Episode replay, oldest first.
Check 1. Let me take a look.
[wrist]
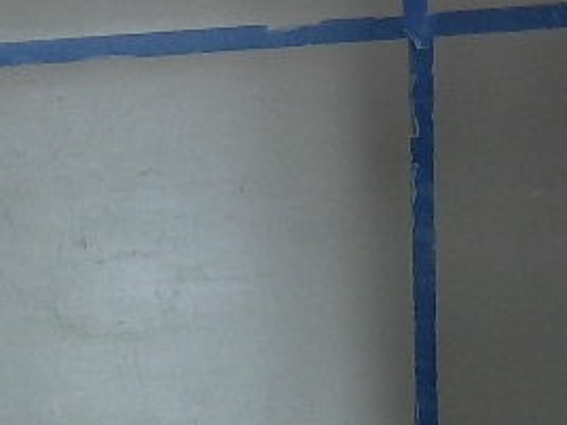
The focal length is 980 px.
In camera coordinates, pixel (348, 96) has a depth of 17 inches.
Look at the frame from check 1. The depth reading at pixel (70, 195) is 17 inches.
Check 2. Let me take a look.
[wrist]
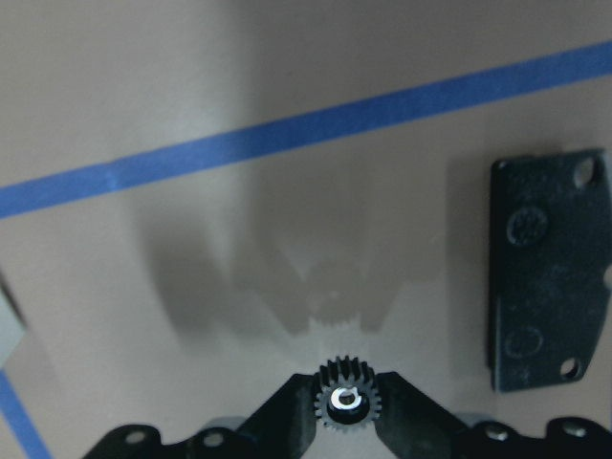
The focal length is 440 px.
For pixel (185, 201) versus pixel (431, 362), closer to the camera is pixel (185, 201).
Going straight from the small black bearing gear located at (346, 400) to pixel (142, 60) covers 5 inches.
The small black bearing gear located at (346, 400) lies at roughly 5 inches from the camera.
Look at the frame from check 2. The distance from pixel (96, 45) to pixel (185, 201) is 2 inches.
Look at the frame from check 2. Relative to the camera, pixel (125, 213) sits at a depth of 6 inches.
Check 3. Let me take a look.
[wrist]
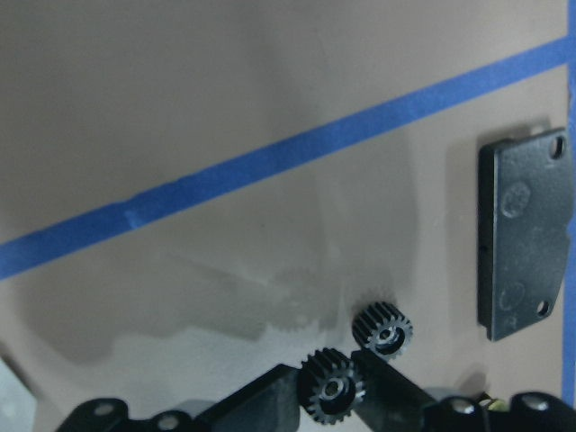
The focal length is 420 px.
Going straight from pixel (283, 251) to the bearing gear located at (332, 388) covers 2 inches.
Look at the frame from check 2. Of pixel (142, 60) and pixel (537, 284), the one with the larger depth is pixel (537, 284).
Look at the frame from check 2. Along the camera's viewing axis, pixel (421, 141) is 6 inches out.
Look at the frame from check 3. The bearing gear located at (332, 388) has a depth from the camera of 5 inches.
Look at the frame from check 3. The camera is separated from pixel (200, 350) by 6 inches.
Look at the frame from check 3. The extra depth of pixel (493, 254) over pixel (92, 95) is 2 inches.
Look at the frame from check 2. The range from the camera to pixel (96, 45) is 5 inches.
